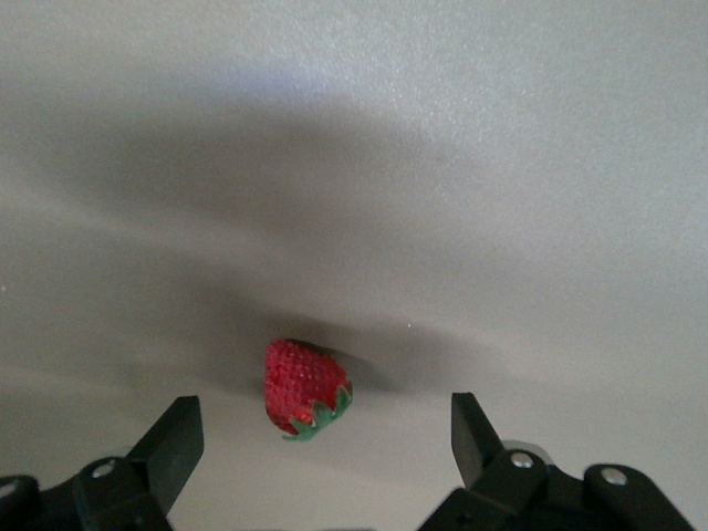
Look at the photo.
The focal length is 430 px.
Please estimate the fingertips' distance from the cap-end strawberry. I need it in millimetres.

About 5 mm

